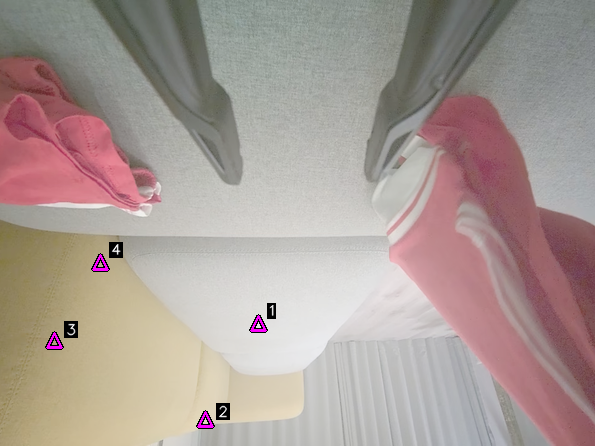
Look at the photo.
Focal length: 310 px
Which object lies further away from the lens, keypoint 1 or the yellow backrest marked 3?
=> keypoint 1
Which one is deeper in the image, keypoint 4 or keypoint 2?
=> keypoint 2
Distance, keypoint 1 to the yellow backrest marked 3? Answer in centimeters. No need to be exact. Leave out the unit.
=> 48
